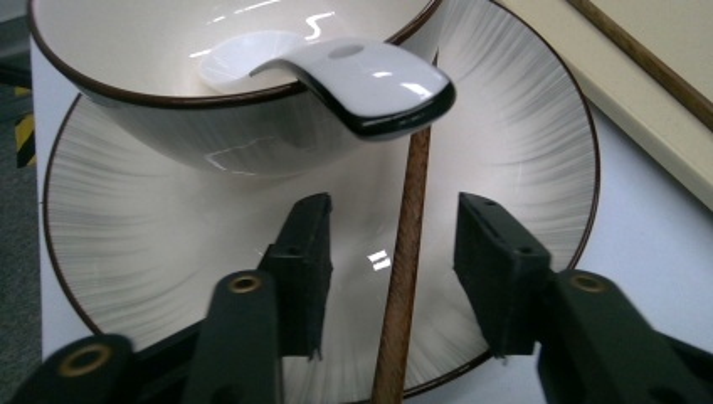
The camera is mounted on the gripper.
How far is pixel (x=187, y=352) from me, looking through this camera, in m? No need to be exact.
Roughly 0.06 m
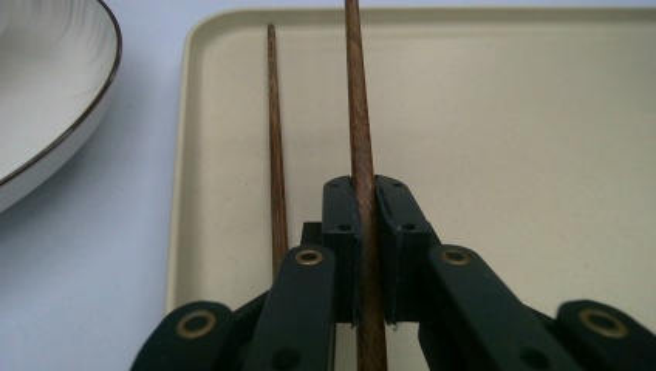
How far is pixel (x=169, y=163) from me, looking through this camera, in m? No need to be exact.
Roughly 0.14 m
